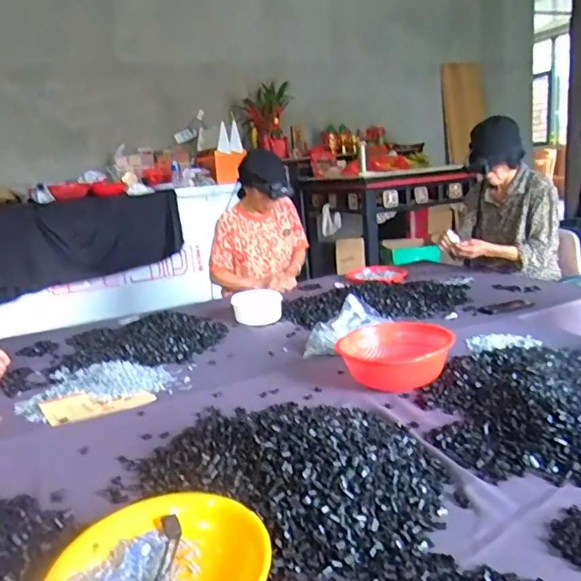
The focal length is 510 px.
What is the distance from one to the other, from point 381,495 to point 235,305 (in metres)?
1.092

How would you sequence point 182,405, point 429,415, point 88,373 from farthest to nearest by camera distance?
point 88,373 > point 182,405 > point 429,415

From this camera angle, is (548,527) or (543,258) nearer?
(548,527)

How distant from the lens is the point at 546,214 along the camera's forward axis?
192.2 cm

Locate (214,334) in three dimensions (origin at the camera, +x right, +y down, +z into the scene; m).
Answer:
(-0.232, 0.135, 1.551)

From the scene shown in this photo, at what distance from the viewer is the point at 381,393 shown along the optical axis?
1019 mm

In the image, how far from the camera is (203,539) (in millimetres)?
633

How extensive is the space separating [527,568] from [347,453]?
0.810 feet

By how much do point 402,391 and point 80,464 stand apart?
0.609 m

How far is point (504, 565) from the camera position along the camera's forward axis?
1.866ft

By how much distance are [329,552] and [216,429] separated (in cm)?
28.9

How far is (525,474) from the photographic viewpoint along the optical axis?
2.387ft

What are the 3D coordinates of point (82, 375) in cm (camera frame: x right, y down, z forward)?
(-52.8, 21.6, 129.4)

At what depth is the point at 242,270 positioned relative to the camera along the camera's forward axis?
2.168 meters

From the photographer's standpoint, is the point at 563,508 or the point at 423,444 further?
the point at 423,444

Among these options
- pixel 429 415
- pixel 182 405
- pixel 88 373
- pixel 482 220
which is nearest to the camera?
pixel 429 415

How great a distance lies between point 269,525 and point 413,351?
590 millimetres

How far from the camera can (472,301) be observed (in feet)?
5.726

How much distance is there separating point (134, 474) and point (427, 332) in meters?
0.659

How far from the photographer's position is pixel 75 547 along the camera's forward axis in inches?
24.44

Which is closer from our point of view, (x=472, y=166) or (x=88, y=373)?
(x=88, y=373)

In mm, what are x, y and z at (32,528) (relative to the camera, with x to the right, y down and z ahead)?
(-343, 316, 676)

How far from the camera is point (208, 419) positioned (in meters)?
0.977
